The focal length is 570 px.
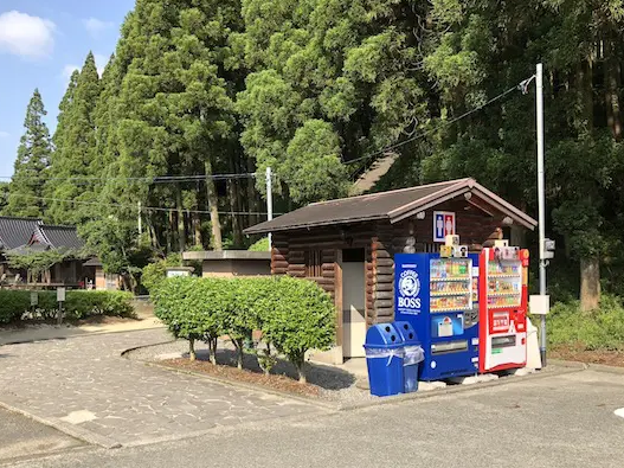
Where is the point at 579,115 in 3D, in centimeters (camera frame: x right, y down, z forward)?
(631, -280, 1372)

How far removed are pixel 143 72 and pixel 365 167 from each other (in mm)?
12508

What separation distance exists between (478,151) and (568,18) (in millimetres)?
3779

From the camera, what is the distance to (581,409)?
303 inches

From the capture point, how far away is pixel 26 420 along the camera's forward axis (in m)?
6.93

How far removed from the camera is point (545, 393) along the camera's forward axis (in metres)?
8.72

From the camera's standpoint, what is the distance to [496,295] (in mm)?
9713

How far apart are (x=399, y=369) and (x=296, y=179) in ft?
38.4

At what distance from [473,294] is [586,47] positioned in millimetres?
6503

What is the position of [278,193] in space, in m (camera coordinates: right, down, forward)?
(-1.31, -1.58, 22.26)

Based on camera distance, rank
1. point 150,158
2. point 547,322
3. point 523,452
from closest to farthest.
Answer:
1. point 523,452
2. point 547,322
3. point 150,158

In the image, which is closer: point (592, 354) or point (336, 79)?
point (592, 354)

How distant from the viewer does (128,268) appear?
28006 millimetres

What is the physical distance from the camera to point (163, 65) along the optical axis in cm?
2572

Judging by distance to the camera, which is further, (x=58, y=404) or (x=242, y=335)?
(x=242, y=335)

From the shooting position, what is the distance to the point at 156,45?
25900 mm

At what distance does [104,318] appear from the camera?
68.5 feet

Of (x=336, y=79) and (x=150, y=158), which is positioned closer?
(x=336, y=79)

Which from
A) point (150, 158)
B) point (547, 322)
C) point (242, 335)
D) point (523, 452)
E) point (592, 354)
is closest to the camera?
point (523, 452)

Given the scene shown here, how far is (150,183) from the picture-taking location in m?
26.4

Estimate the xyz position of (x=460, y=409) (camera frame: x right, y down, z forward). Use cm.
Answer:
(195, 232, 761)

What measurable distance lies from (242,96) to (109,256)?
1091cm

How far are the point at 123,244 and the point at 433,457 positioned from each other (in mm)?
24544
